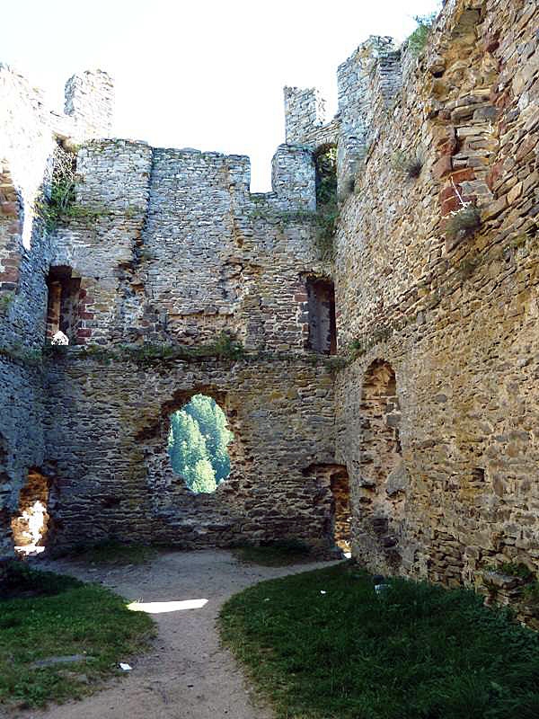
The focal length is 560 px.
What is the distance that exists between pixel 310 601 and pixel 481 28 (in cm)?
762

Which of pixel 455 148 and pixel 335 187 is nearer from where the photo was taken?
pixel 455 148

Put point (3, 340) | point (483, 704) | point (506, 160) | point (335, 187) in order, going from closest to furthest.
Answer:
point (483, 704), point (506, 160), point (3, 340), point (335, 187)

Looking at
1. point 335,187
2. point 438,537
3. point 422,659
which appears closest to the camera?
point 422,659

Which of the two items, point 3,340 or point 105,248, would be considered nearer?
point 3,340

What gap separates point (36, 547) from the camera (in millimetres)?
12664

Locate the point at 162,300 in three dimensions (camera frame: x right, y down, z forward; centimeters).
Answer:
(-266, -146, 1376)

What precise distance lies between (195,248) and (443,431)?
8.91 m

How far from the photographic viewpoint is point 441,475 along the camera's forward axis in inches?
280

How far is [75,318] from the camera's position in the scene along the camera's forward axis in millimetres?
13555

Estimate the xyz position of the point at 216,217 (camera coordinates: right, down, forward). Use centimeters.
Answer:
(-138, -367, 1433)

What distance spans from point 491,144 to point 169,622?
24.5 feet

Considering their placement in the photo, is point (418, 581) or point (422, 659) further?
point (418, 581)

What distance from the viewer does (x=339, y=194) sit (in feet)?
42.9

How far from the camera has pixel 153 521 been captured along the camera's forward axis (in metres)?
12.3

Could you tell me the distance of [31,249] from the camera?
11984mm

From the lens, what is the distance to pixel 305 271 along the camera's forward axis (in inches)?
549

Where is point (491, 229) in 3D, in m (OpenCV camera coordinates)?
(2.40, -1.40, 6.01)

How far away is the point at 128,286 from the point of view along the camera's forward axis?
13688mm

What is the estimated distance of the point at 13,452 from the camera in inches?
409

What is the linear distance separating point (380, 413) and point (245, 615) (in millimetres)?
4519

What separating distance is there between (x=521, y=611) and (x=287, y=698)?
7.46 feet

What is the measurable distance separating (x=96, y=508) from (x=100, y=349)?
11.7 feet
